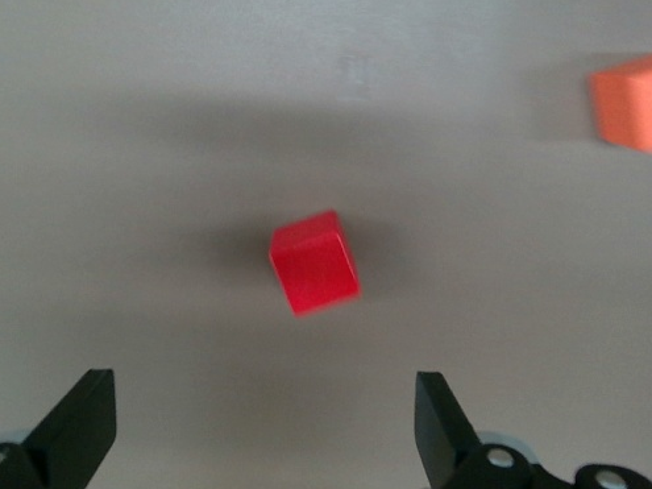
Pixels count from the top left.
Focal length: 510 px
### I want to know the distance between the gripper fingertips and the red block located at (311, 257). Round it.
17 cm

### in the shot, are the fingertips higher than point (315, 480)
yes

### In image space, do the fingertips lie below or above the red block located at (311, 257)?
below

